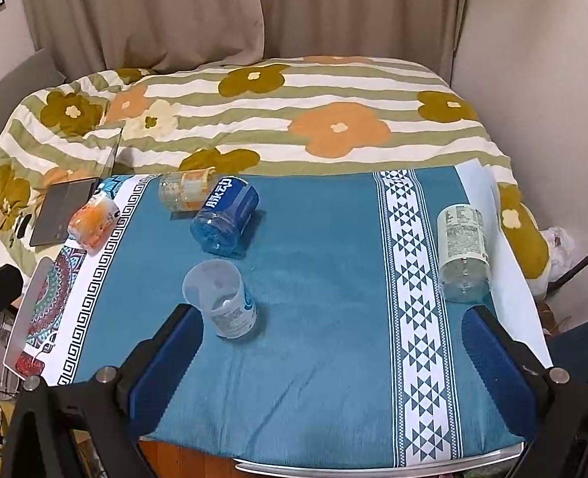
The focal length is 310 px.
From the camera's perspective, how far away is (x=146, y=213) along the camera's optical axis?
465 mm

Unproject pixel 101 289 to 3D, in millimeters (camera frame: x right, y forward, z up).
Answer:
(-283, 385, -77)

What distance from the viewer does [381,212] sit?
425mm

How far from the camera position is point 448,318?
32.0cm

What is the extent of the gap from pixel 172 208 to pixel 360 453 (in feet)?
1.300

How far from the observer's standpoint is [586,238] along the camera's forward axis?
0.536 m

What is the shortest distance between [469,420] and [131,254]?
1.590 feet

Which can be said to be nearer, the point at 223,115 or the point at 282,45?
the point at 223,115

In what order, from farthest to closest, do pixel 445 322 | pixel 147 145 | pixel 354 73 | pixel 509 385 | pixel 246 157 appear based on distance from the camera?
pixel 354 73, pixel 147 145, pixel 246 157, pixel 445 322, pixel 509 385

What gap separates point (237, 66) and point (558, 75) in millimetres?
1223

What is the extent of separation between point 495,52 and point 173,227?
4.005 feet

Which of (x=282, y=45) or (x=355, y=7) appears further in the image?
(x=282, y=45)

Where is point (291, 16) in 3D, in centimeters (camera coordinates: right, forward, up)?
(-4.3, 115.6, 101.3)

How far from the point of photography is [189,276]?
0.974 feet

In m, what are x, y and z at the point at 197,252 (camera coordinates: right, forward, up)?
(-0.134, 0.411, -0.020)

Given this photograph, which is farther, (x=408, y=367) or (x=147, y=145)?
(x=147, y=145)

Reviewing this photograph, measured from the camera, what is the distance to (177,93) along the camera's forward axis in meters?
1.083

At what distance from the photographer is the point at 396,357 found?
11.94 inches

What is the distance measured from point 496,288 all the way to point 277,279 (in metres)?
0.259

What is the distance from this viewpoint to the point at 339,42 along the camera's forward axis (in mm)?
1249

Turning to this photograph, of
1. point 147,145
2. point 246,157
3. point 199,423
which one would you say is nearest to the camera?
point 199,423

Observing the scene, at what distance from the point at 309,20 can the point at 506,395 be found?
152.2cm

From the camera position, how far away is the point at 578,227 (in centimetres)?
56.5
